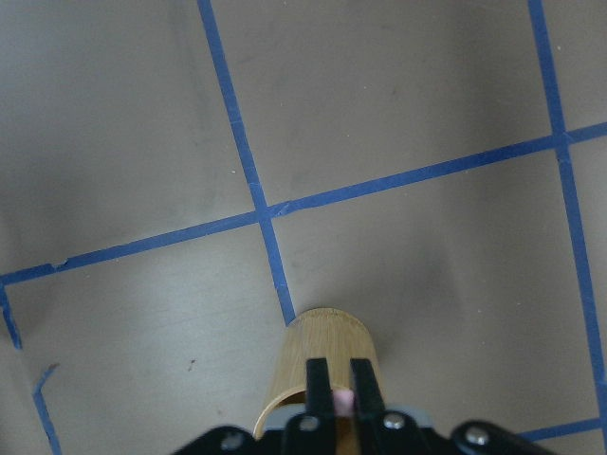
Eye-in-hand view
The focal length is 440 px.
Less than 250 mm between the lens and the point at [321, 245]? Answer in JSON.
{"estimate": false}
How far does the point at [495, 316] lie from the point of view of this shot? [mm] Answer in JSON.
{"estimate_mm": 360}
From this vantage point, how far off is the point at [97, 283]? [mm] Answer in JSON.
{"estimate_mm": 379}
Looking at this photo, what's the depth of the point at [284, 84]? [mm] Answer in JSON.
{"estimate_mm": 343}
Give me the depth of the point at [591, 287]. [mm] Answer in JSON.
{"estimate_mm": 351}
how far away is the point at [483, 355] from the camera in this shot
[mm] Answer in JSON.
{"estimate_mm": 366}
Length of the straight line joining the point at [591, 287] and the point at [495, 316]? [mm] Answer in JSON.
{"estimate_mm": 78}
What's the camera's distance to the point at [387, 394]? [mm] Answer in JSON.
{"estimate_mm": 377}
